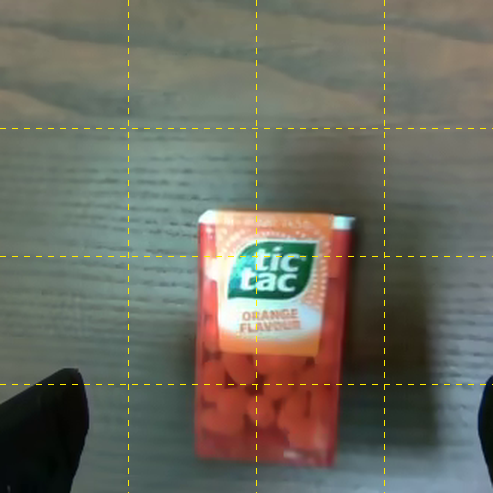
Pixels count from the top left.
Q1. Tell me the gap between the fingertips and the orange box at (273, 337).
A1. 22 millimetres

